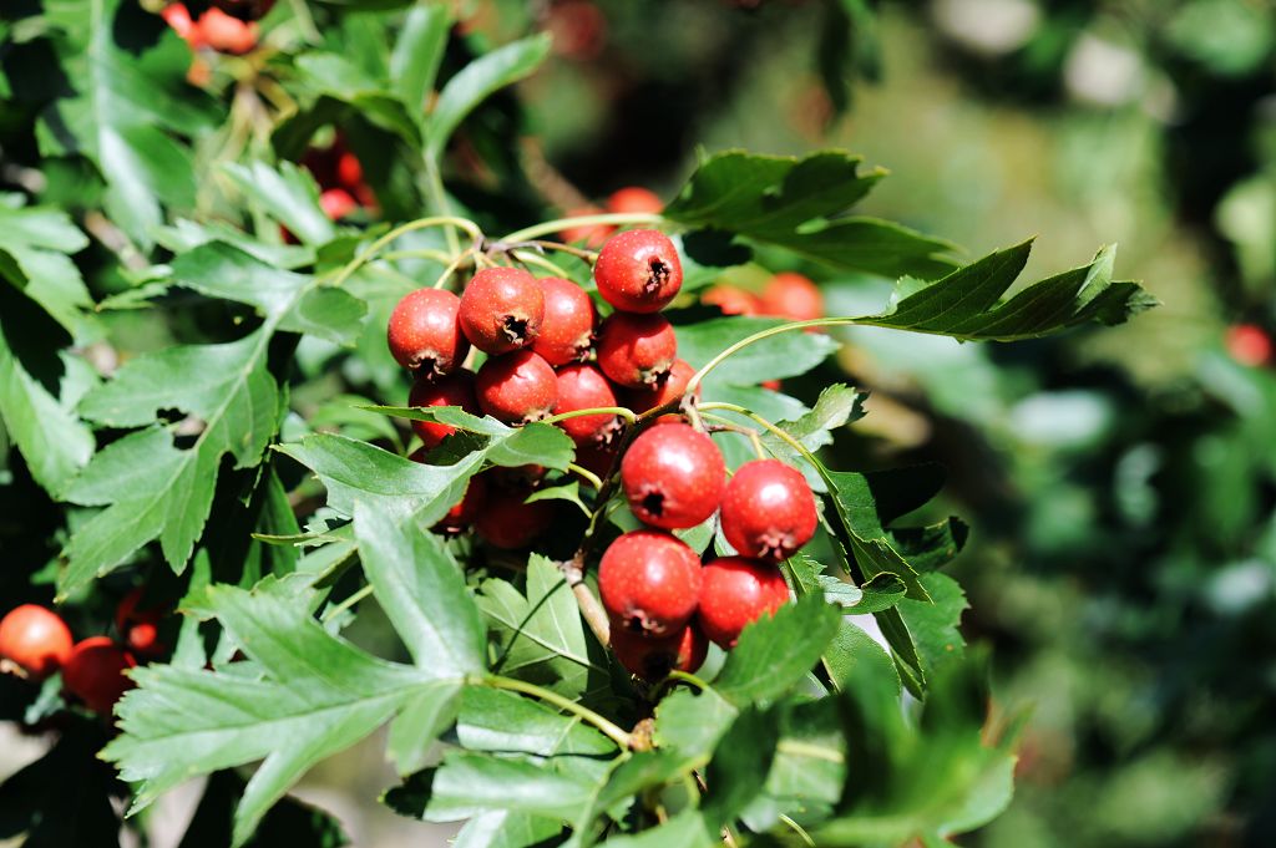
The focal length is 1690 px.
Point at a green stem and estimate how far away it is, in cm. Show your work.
Pixel: (562, 705)
Endpoints: (484, 678), (632, 739)
Size in the image = √((632 - 484)² + (739 - 678)²) = 160 px
Actual size ≈ 1.7 cm
Distance = focal length × actual size / size in the image = 1690 × 1.7 / 160 = 18.0 cm
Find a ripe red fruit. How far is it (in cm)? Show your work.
Pixel: (649, 583)
Endpoints: (632, 532), (668, 635)
Size in the image = √((668 - 632)² + (635 - 532)²) = 109 px
Actual size ≈ 1.1 cm
Distance = focal length × actual size / size in the image = 1690 × 1.1 / 109 = 17.1 cm
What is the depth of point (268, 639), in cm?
17.1
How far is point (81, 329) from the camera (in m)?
0.224
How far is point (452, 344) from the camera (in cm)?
19.5
